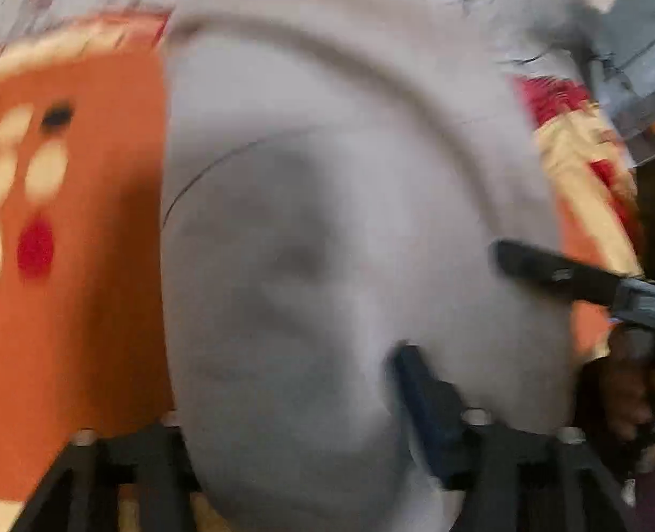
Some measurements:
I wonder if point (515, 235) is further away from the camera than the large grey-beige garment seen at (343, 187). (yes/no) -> yes
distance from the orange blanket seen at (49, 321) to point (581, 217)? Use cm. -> 54.2 cm
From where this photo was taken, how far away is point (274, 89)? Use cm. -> 11.4 cm
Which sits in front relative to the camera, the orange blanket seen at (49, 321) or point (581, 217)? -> the orange blanket seen at (49, 321)
